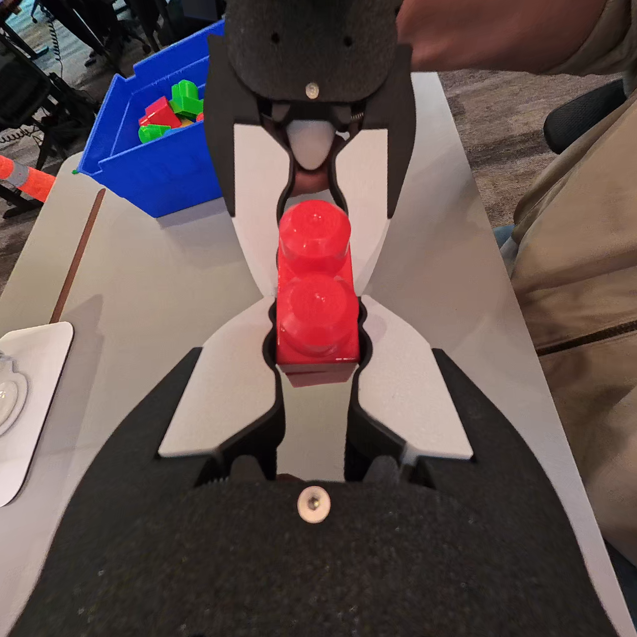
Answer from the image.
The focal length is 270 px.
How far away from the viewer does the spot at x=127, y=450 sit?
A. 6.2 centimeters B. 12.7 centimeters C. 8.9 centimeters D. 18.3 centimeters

A. 6.2 centimeters

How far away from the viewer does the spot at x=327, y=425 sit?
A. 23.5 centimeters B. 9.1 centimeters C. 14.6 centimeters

A. 23.5 centimeters

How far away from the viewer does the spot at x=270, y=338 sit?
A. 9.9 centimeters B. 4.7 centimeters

A. 9.9 centimeters

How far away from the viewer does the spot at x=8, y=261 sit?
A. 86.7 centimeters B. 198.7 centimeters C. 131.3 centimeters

B. 198.7 centimeters

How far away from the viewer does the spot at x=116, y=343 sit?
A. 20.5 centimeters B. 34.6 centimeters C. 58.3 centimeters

B. 34.6 centimeters

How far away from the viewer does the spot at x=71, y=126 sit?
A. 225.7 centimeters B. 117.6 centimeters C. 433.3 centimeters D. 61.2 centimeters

A. 225.7 centimeters

